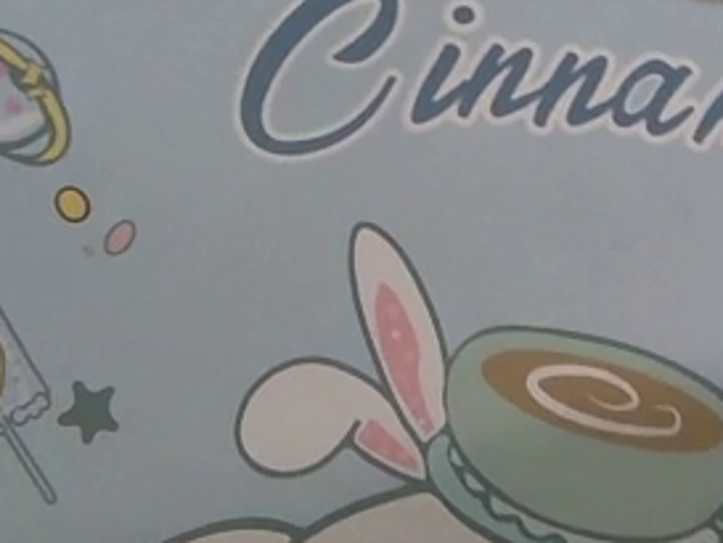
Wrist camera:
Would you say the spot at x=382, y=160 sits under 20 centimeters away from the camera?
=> yes
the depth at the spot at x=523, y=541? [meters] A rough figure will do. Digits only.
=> 0.09
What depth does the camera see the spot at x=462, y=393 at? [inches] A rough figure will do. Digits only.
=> 4
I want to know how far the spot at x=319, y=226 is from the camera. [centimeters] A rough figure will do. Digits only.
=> 11
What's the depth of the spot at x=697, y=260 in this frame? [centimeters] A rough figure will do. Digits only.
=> 10
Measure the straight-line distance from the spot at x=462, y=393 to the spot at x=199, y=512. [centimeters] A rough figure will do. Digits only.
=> 3
